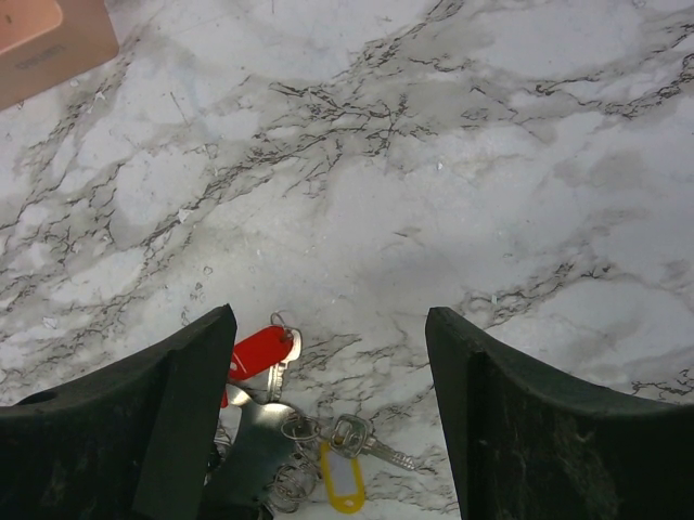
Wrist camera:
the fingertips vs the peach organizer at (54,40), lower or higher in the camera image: Lower.
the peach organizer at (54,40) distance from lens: 8.9 inches.
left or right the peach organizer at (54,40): Left.
